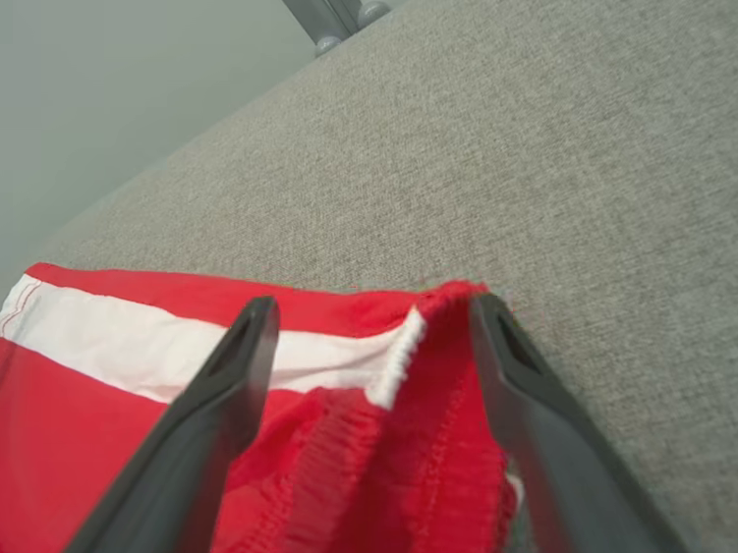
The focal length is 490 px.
the point at x=453, y=485 distance from lens (cm) = 11
the point at x=39, y=108 depth (from camera) (cm) = 55
3D distance between the point at x=453, y=485 and the point at x=178, y=417 (cm) = 7
the point at x=719, y=507 to the point at x=524, y=96 straight line (cm) = 13
point-to-point distance the point at x=185, y=272–the point at x=39, y=108 (cm) = 49
the point at x=524, y=96 depth value (cm) = 17
the point at x=178, y=417/the point at x=185, y=272 farther from lens = point at x=185, y=272
range delta the point at x=465, y=190 minus the point at x=719, y=507 (cm) = 7
